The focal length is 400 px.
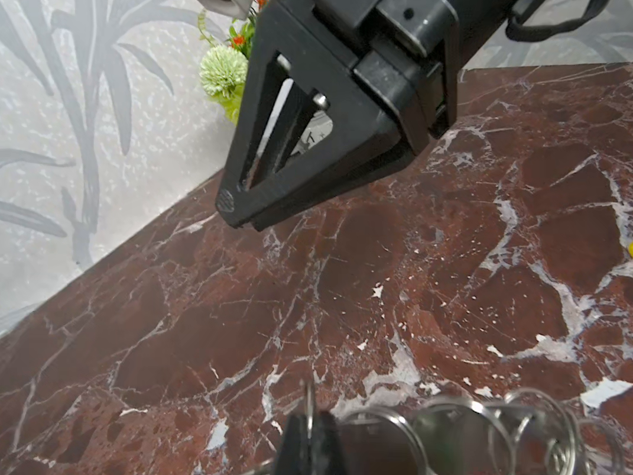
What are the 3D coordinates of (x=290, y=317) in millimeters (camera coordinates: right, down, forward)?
(-23, 64, 352)

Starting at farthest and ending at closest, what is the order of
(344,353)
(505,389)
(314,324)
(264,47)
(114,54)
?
(114,54) → (314,324) → (344,353) → (505,389) → (264,47)

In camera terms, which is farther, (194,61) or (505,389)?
(194,61)

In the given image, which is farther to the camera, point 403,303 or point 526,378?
point 403,303

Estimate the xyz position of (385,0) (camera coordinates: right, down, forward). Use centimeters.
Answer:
(2.0, -6.5, 11.3)

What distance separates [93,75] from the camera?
0.54m

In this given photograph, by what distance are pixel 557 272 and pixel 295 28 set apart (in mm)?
256

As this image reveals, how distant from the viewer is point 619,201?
319 mm

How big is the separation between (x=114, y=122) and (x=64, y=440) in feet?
1.32

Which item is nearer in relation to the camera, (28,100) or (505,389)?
(505,389)

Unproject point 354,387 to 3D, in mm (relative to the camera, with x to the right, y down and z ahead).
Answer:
(26, 96, 283)

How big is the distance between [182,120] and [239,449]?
0.50 m

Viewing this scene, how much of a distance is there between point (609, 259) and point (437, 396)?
0.15m

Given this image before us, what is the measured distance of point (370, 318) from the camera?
32.2 cm

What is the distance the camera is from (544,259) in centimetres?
30.4

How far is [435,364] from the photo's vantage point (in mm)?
274

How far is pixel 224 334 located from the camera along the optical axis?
36.6cm

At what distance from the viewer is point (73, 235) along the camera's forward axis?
0.57 metres

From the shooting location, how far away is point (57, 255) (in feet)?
1.85

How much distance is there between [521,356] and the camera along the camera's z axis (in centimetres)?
25.8

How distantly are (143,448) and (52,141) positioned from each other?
1.368 ft

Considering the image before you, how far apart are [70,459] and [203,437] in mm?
120

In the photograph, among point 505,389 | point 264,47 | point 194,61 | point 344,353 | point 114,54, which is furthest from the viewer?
point 194,61
